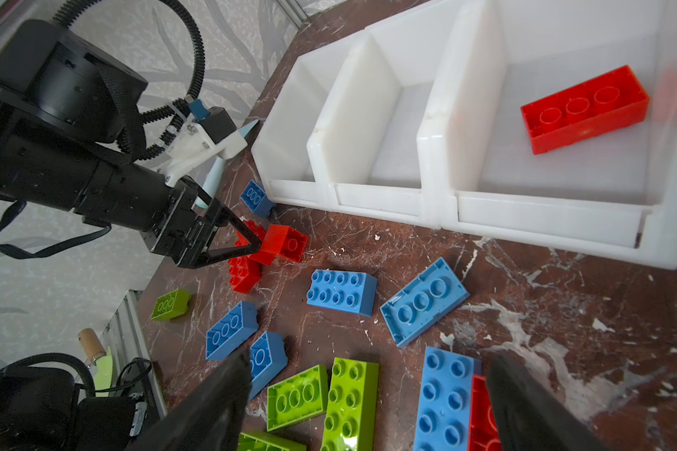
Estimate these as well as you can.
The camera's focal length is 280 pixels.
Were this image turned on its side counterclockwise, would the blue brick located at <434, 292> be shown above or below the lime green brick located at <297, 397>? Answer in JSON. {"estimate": "above"}
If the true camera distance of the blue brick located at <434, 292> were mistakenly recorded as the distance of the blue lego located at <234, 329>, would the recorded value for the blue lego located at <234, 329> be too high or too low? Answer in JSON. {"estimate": "too low"}
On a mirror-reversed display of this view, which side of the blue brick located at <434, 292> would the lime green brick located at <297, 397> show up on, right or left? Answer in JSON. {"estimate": "right"}
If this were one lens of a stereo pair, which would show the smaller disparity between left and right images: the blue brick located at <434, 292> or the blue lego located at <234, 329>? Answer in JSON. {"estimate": "the blue lego"}
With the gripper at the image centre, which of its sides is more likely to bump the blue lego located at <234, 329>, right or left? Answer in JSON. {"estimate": "left"}
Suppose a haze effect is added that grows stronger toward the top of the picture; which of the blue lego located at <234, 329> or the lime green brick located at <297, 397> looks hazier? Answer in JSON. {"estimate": "the blue lego"}
